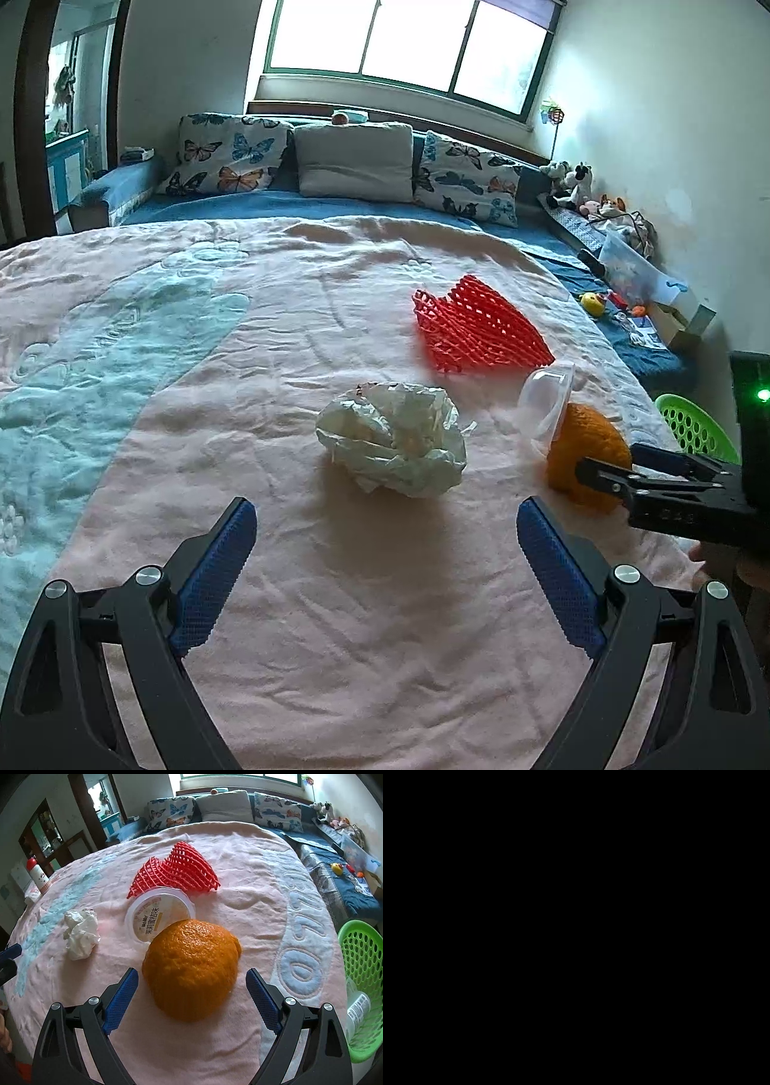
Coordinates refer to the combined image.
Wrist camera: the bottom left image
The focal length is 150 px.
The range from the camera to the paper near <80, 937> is 142 mm.
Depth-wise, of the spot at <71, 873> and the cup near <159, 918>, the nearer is the cup near <159, 918>.
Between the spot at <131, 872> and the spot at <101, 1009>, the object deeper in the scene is the spot at <131, 872>.
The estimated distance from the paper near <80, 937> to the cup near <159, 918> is 104 mm.
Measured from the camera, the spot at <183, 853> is 213 mm away.
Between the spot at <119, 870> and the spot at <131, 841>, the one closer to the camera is the spot at <119, 870>.
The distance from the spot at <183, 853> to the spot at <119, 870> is 174 mm.
